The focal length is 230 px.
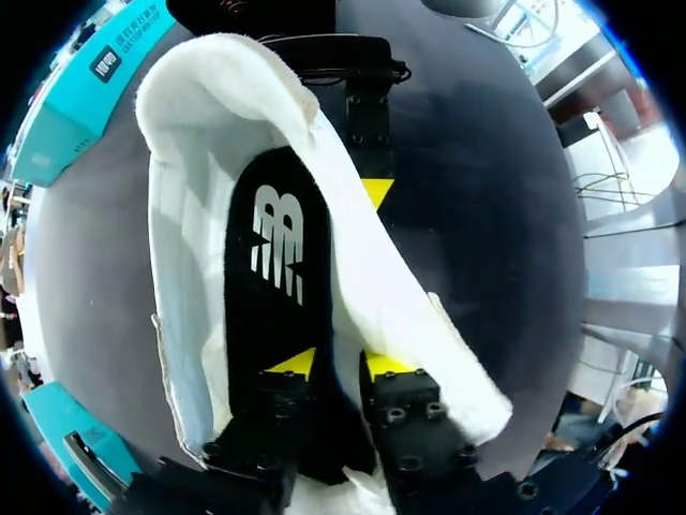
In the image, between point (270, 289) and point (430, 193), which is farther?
point (430, 193)

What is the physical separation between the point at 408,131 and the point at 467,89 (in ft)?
0.381

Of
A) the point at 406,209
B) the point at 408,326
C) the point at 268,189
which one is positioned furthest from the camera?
the point at 406,209

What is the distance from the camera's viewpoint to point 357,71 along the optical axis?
0.078 meters

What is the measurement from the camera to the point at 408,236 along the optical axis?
5.97 inches

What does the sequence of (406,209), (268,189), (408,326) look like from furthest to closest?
(406,209)
(268,189)
(408,326)

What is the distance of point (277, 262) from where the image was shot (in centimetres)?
11.1

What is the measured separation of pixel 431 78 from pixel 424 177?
4.92 inches

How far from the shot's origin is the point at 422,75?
159 millimetres

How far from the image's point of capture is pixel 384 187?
0.094m

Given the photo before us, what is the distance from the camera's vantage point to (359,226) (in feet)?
0.256

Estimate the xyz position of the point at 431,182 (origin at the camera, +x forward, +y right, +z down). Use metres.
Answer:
(0.154, 0.068, -0.060)

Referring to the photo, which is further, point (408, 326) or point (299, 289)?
point (299, 289)

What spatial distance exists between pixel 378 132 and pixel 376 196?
1.20 inches

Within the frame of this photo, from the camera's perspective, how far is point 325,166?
0.069 m

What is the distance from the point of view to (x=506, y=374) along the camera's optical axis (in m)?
0.155

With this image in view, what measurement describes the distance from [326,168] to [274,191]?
0.165 feet

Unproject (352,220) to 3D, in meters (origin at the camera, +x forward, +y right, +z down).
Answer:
(0.077, 0.004, -0.014)

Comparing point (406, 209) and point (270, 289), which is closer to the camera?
point (270, 289)

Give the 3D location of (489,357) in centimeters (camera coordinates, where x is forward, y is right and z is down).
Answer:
(15.4, 12.8, 8.2)

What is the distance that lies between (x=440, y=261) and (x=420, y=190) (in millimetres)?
53

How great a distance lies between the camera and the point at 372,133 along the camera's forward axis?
0.293ft

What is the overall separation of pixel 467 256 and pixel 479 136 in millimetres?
119
